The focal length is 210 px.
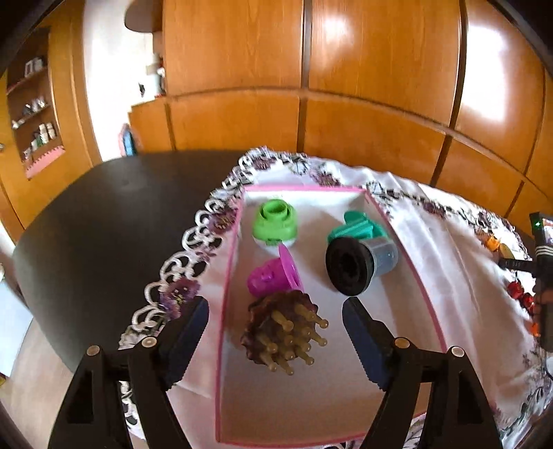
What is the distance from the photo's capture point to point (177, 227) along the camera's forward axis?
0.930ft

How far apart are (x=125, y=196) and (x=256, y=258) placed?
343 millimetres

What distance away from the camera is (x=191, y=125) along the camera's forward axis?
0.502m

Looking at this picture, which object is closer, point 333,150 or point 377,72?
point 377,72

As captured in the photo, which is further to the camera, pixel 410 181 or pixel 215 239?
pixel 410 181

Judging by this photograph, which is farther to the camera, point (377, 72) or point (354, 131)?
point (354, 131)

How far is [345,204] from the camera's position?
1.015ft

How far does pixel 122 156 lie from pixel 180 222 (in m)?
0.572

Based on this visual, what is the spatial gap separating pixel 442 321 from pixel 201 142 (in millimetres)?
657

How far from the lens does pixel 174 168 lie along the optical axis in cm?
44.2

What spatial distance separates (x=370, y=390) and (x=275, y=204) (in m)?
0.217

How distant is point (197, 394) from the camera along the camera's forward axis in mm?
131

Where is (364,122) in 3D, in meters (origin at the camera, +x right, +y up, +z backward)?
(0.208, 0.278, -0.408)

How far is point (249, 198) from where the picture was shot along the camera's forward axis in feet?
0.980

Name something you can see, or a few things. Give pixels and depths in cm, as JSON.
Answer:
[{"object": "pink-rimmed white box", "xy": [228, 283], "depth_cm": 18.4}, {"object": "brown scalp brush", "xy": [280, 332], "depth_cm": 12.9}, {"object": "dark round table", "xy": [103, 224], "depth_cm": 29.5}, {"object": "green cap", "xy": [275, 220], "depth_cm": 22.8}]

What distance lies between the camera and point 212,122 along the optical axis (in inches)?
19.26

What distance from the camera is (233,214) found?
0.979 ft

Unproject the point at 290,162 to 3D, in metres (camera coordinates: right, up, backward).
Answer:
(0.034, 0.165, -0.425)
